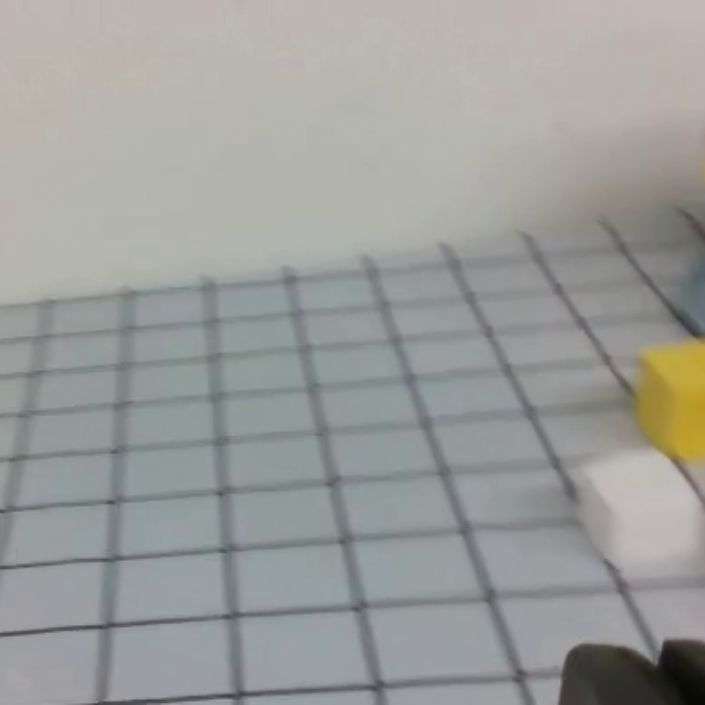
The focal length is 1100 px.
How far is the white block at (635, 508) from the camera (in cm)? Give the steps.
True size ≈ 4.3 cm
Edge pixels: (581, 519), (696, 496)
Size in the image = √((696 - 581)² + (519 - 496)²) = 117 px
Distance from the camera = focal length · true size / size in the image = 1100 · 4.3 / 117 = 40.4 cm
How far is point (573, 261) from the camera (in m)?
0.634
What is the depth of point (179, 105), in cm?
60.3
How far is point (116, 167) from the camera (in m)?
0.617
